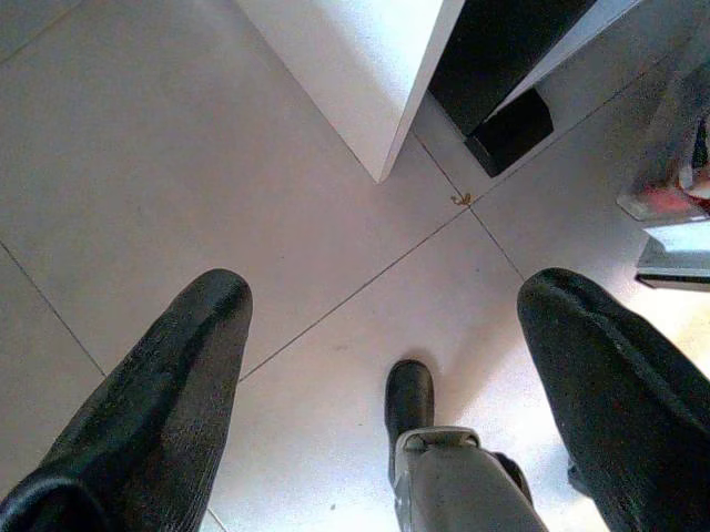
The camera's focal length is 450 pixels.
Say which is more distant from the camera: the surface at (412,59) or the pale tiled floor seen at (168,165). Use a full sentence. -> Of the surface at (412,59) and the pale tiled floor seen at (168,165), the one with the larger depth is the pale tiled floor seen at (168,165).
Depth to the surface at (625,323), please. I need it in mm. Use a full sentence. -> The estimated depth of the surface at (625,323) from the camera is 75 mm.
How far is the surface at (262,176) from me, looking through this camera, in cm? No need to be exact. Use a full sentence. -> The range from the camera to the surface at (262,176) is 64 cm.
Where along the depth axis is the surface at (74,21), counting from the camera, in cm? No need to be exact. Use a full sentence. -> In camera coordinates, the surface at (74,21) has a depth of 65 cm.
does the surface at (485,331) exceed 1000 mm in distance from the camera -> no
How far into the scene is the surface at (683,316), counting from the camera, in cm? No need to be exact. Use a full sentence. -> The surface at (683,316) sits 64 cm from the camera.
